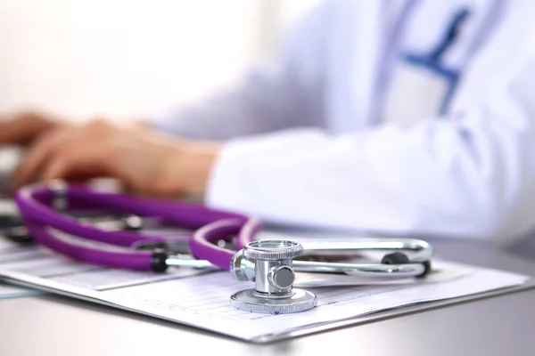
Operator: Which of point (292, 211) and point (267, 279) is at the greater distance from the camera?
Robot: point (292, 211)
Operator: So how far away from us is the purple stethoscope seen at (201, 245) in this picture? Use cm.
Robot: 57.7 centimetres
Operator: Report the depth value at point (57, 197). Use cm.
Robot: 77.1 centimetres
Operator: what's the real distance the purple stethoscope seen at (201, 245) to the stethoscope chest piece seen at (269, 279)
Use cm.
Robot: 6.7 centimetres
